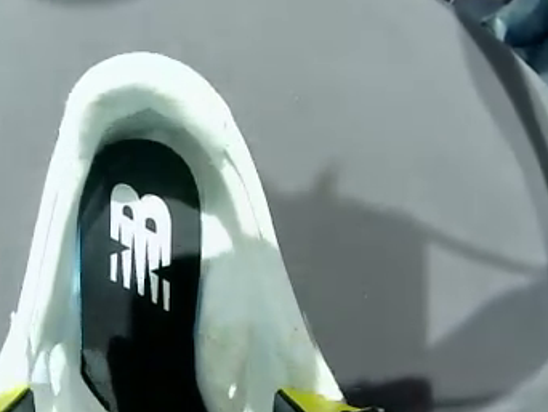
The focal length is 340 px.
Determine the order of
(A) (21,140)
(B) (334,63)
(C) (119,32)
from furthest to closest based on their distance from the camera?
(B) (334,63) → (C) (119,32) → (A) (21,140)

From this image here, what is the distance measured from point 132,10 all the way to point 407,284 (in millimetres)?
275

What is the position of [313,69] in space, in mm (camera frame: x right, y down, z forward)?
(34, -98, 233)

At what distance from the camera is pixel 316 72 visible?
0.764ft

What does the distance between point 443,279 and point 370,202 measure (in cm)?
8.6

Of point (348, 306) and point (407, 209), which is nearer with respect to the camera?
point (348, 306)

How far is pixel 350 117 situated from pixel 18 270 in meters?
0.242

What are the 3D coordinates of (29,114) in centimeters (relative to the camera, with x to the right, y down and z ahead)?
(-15.3, -6.9, 17.7)

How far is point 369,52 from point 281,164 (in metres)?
0.133

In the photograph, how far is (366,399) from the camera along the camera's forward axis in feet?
0.678

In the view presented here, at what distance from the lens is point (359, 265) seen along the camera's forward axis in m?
0.217

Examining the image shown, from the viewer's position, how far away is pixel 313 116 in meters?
0.225

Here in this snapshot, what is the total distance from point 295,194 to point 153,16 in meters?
0.161

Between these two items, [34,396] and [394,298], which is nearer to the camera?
[34,396]

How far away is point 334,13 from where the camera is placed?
0.820ft

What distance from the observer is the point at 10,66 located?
0.583 feet

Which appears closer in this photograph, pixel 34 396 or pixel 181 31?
pixel 34 396

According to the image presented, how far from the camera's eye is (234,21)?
22.5 centimetres

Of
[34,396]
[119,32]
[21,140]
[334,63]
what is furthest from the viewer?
[334,63]

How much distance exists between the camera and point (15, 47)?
0.593 feet

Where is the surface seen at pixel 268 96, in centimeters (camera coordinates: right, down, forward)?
(0.0, -7.2, 21.9)

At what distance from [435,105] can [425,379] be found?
0.215 m

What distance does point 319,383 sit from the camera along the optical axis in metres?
0.094
